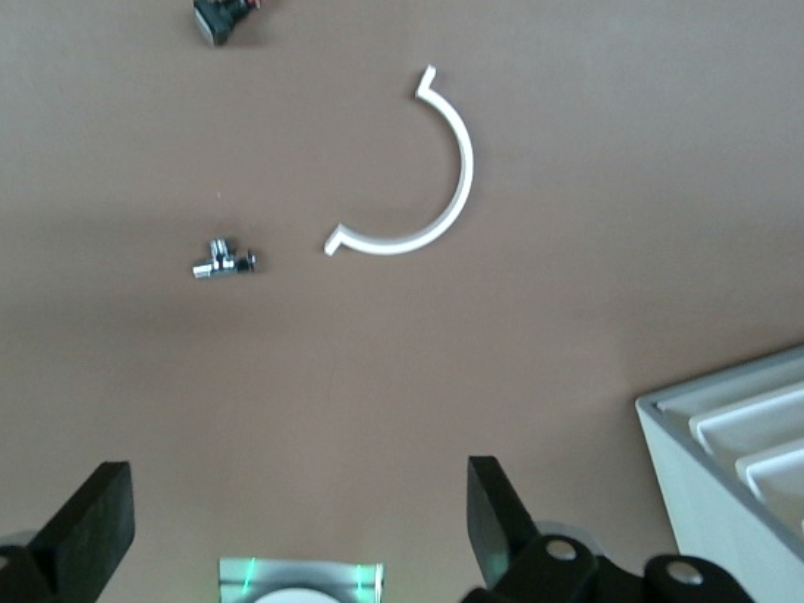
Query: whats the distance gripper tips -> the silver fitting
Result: Approx. 0.410 m
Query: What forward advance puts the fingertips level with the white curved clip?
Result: Approx. 0.390 m
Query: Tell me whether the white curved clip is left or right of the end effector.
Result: Right
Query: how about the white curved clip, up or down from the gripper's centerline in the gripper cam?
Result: Up
